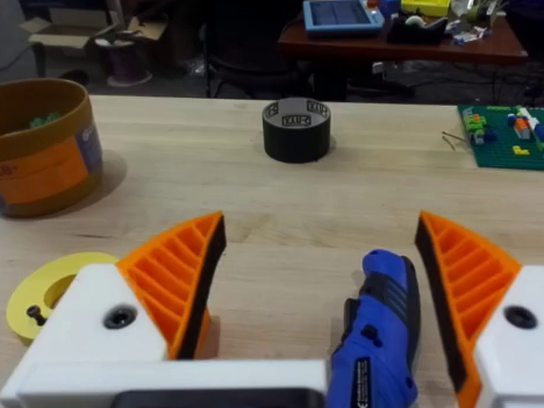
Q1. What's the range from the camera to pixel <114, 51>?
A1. ~9.5 feet

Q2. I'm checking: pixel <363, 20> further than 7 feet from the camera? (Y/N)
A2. N

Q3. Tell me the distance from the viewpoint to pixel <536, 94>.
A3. ~8.5 feet

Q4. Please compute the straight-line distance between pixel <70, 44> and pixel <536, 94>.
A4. ~10.1 feet

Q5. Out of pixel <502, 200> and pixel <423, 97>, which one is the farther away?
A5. pixel <423, 97>

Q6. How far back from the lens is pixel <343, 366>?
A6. ~0.9 feet

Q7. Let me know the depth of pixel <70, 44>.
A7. ~9.7 feet

